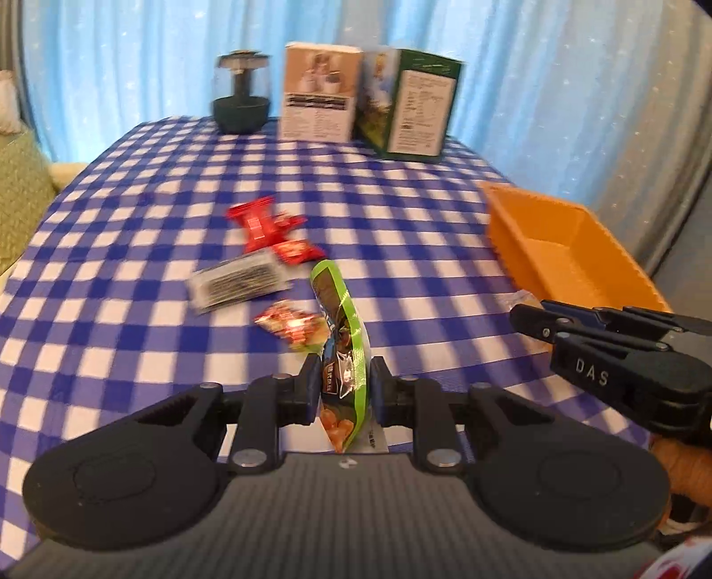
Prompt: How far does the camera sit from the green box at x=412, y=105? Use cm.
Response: about 49.2 cm

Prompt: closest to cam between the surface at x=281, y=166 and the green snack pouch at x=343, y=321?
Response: the green snack pouch at x=343, y=321

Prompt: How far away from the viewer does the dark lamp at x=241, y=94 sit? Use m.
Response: about 0.558 m

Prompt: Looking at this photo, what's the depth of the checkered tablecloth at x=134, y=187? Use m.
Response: about 0.389 m

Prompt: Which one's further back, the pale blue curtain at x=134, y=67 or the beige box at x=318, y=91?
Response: the pale blue curtain

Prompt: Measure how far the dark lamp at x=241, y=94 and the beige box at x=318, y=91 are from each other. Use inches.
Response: about 6.4 in

